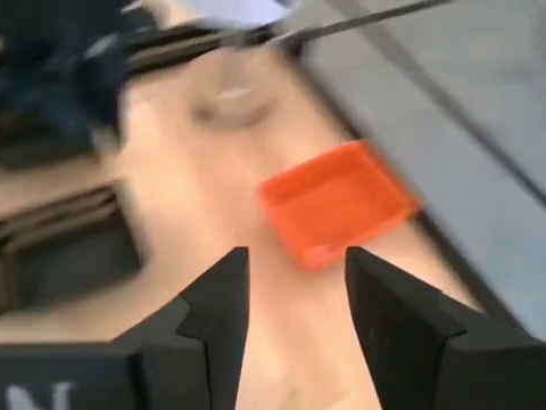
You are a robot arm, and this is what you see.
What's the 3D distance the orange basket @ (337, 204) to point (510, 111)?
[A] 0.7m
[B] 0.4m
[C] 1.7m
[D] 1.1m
C
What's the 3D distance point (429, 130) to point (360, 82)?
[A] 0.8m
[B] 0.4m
B
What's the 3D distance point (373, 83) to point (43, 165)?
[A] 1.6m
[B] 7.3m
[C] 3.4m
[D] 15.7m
A
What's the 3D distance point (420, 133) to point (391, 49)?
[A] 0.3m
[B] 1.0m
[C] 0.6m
C
